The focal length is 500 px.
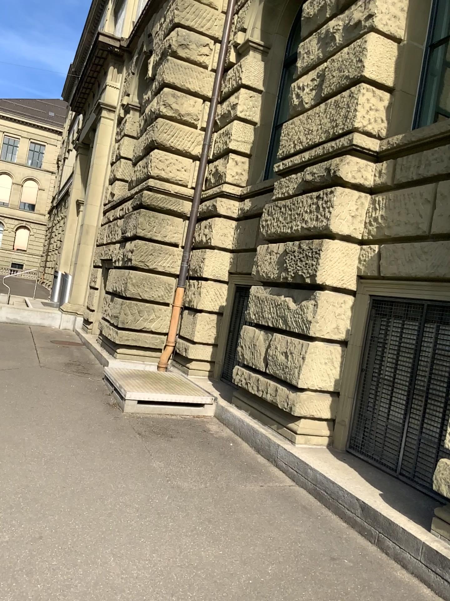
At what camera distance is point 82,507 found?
3285 mm

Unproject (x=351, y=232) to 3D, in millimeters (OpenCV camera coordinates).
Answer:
(1255, -605, 4918)

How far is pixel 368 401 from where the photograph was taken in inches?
192

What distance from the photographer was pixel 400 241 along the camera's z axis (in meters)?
4.41

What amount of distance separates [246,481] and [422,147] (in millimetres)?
3241

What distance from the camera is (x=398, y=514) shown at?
3.57 m

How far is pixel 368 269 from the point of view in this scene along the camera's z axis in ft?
15.6

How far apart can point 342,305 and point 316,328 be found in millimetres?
343

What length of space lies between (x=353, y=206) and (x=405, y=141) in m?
0.76

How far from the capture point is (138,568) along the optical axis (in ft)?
8.96

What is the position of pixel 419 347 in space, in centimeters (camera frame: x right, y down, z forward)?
(169, 46, 431)

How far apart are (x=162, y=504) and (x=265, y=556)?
2.69ft

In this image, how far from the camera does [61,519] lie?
3096 millimetres

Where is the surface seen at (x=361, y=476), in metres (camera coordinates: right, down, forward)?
(1.17, 1.56, 4.27)

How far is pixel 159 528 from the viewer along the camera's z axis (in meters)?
3.18

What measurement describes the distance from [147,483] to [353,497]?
5.09 feet

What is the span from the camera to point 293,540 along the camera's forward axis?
335cm
